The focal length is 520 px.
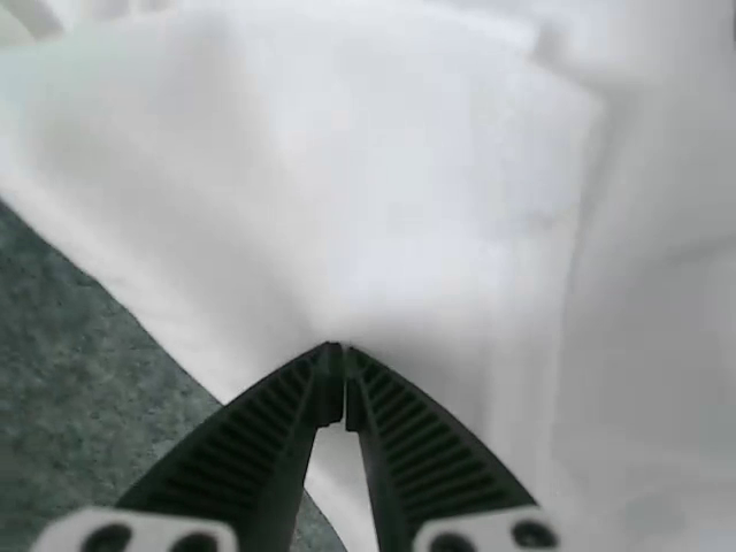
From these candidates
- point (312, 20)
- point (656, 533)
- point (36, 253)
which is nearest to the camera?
point (312, 20)

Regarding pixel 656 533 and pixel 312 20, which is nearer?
pixel 312 20

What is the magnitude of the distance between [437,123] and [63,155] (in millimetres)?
74

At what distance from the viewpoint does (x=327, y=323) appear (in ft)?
0.410

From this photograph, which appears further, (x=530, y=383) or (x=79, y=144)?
(x=530, y=383)

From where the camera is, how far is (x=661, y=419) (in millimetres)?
130

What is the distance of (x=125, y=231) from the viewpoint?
0.110m

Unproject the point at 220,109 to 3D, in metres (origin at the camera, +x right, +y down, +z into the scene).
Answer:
(-0.031, -0.032, 0.101)

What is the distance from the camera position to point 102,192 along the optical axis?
0.349 ft

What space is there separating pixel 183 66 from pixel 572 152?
2.97 inches

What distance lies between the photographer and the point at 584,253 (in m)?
0.111

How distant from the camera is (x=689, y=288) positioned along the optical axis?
4.48 inches

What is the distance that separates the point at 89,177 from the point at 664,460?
0.153m

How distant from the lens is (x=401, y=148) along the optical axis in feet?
0.337

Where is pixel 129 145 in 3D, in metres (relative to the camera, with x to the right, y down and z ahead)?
(-0.050, -0.026, 0.104)

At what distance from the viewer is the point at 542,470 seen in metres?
0.140

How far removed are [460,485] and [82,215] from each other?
0.300ft

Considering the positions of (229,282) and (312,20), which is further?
(229,282)

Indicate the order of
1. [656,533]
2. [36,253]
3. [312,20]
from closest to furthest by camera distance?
[312,20] → [36,253] → [656,533]

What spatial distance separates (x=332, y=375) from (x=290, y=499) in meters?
0.029

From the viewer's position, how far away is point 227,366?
12.6 cm

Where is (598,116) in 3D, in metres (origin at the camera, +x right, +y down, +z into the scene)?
(0.041, -0.030, 0.098)

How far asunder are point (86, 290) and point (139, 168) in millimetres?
32
